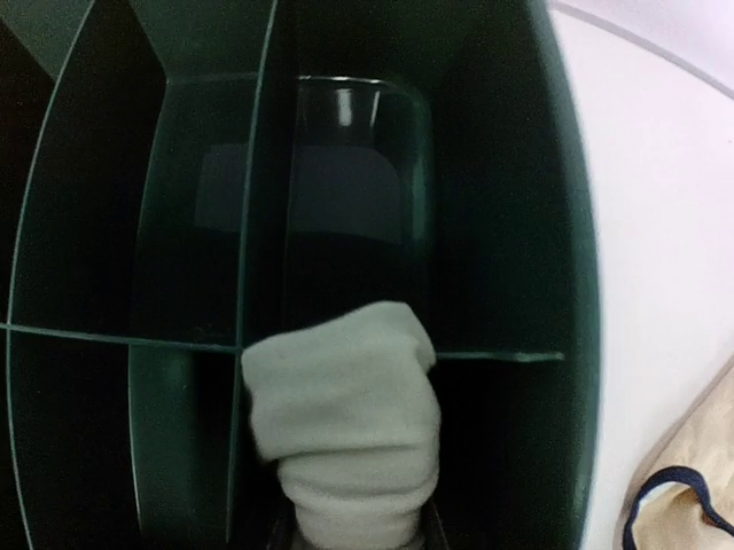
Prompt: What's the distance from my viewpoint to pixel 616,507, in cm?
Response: 14.1 cm

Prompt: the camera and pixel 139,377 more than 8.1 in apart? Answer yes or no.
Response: No

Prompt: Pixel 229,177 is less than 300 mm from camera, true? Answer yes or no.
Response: Yes

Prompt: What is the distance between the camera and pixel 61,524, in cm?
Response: 8.2 cm

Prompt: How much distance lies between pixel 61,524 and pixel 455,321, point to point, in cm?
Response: 14.7 cm

